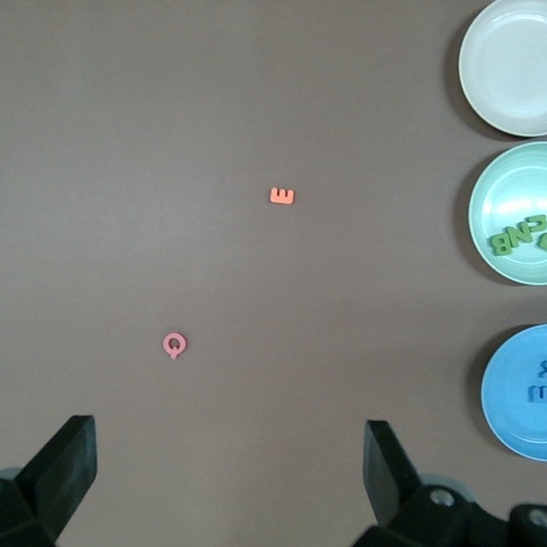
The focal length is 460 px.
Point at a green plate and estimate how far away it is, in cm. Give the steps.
Pixel: (538, 182)
Opposite edges: (541, 142), (541, 285)
Apparent span = 285 − 142 = 143 px
True span ≈ 19.9 cm
Distance = focal length × true span ÷ apparent span = 460 × 19.9 ÷ 143 = 64.0 cm
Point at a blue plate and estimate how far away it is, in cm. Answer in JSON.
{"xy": [521, 422], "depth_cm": 66.2}
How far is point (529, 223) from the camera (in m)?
0.643
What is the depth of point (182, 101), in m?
0.665
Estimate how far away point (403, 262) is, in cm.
66.3
